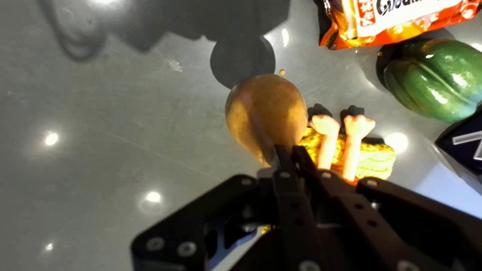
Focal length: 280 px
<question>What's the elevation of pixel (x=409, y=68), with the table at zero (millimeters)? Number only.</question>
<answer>55</answer>
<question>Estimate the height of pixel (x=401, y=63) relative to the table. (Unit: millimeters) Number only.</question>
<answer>40</answer>
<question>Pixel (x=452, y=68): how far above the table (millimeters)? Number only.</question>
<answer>78</answer>
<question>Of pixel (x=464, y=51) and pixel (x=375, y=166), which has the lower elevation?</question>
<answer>pixel (x=375, y=166)</answer>
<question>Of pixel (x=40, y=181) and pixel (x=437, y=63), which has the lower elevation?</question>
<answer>pixel (x=40, y=181)</answer>
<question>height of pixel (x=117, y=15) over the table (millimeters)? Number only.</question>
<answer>0</answer>
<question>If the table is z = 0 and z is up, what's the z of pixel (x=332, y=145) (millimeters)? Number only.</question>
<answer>42</answer>
